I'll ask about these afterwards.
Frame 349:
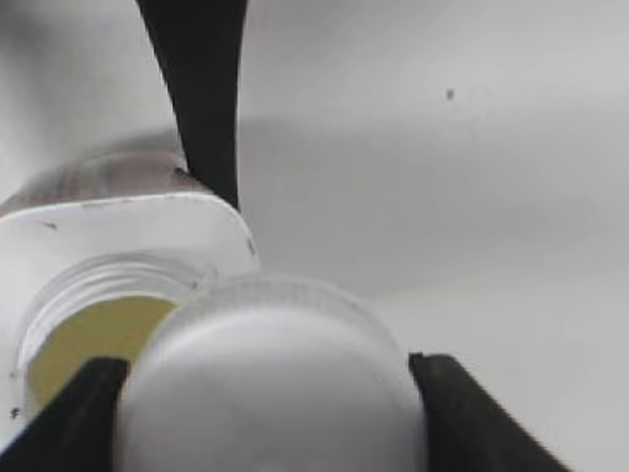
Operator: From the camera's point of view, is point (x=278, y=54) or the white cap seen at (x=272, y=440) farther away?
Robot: point (x=278, y=54)
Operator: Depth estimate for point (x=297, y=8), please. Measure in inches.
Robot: 10.2 inches
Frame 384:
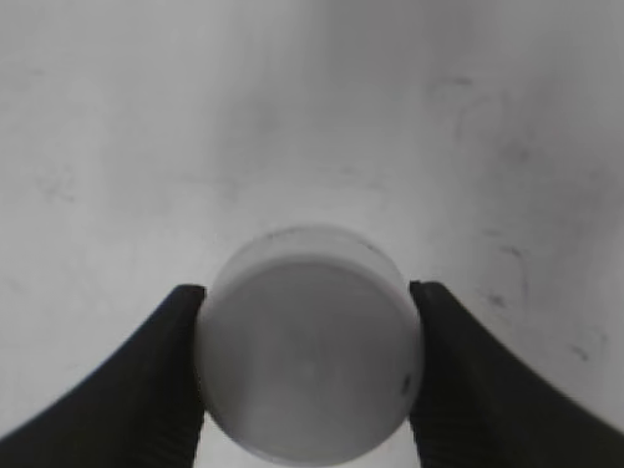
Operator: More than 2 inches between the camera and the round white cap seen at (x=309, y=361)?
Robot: yes
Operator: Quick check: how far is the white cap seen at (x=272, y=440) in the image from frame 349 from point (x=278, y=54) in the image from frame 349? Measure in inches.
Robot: 6.9 inches
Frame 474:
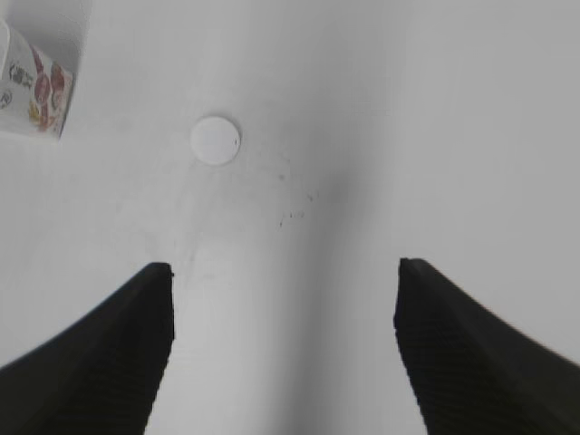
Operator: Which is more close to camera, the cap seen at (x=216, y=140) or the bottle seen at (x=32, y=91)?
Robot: the bottle
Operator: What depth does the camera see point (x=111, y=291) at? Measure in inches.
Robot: 13.6 inches
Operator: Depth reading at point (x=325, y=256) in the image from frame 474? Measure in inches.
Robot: 14.3 inches
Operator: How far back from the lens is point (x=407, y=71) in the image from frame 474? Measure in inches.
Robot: 14.7 inches
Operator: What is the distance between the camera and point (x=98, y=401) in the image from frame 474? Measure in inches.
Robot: 3.0 inches
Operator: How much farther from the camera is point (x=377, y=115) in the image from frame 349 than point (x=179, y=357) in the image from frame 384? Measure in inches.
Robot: 6.9 inches
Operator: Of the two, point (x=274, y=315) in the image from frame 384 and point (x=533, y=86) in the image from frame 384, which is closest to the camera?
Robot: point (x=274, y=315) in the image from frame 384
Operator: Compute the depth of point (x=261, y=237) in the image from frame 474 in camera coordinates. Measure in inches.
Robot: 14.1 inches
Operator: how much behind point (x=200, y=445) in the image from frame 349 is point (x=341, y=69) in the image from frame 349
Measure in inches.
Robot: 6.3 inches
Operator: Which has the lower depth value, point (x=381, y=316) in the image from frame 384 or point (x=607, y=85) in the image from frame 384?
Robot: point (x=381, y=316) in the image from frame 384
